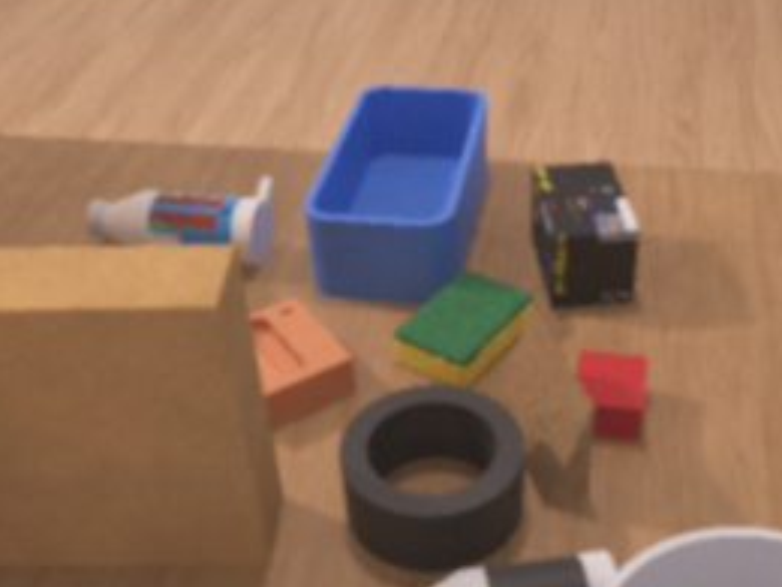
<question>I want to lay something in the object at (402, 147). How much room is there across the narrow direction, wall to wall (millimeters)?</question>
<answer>around 99 mm</answer>
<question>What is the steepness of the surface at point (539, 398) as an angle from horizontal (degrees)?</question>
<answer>around 69 deg</answer>
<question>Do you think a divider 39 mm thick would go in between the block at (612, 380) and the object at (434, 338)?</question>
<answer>yep</answer>
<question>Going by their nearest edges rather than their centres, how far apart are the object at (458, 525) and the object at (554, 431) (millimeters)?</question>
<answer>around 7 mm</answer>
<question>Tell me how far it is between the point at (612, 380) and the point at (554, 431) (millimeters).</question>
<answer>around 70 mm</answer>
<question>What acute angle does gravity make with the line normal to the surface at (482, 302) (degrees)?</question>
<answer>around 0 deg</answer>
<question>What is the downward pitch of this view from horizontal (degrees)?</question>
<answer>around 36 deg</answer>
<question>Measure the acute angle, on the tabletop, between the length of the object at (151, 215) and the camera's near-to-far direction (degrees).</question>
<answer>around 74 deg</answer>
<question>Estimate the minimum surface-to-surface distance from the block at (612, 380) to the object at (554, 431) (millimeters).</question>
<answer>around 9 mm</answer>
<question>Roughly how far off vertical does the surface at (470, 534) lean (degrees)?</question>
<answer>around 0 deg</answer>
